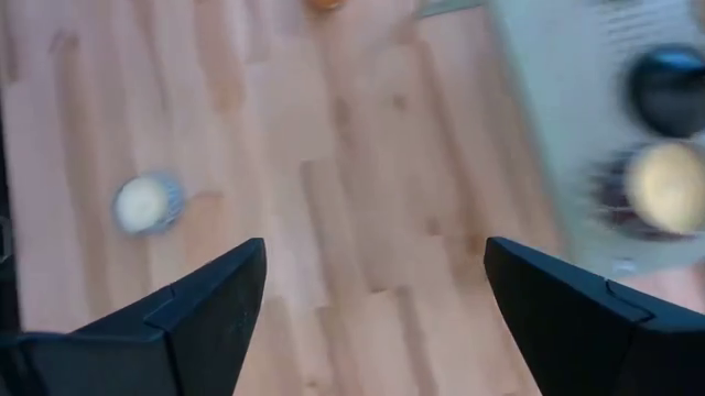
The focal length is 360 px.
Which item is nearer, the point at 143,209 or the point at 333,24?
the point at 143,209

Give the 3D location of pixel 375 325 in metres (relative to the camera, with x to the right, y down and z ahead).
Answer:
(0.025, 0.133, 0.369)

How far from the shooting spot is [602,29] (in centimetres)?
25.6

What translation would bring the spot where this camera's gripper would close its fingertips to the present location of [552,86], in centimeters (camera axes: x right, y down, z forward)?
(13.1, -9.6, 14.1)

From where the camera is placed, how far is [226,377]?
7.9 centimetres

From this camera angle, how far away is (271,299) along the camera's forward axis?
0.373 meters

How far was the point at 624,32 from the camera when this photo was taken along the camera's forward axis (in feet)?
0.839

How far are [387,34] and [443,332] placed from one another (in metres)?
0.338

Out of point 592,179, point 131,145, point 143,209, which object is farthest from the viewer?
point 131,145

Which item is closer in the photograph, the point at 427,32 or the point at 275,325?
the point at 275,325

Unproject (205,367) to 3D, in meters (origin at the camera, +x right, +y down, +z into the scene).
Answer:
(-0.029, 0.034, 0.070)

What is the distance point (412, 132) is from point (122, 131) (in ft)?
1.067

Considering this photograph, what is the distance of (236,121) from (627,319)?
15.68 inches

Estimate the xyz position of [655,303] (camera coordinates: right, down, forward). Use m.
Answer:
(0.057, 0.020, 0.066)

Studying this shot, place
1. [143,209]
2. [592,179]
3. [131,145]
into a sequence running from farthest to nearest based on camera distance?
[131,145] > [143,209] > [592,179]

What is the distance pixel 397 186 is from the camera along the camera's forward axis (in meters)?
0.391

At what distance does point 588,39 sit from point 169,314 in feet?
1.017

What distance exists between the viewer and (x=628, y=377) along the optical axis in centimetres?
6.0

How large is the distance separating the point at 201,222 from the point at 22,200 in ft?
0.652

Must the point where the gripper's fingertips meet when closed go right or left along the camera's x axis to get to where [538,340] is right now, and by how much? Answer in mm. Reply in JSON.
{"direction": "right", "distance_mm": 33}

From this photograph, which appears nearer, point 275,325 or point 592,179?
point 592,179

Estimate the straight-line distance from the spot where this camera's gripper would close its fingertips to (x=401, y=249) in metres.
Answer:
0.278

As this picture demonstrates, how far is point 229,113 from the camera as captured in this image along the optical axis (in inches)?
15.89

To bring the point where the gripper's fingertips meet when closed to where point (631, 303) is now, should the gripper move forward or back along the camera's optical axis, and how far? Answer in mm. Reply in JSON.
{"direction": "back", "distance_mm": 44}

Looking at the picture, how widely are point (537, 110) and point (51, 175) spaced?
484mm

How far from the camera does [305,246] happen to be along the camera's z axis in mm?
382

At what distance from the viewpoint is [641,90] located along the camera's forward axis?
0.240 m
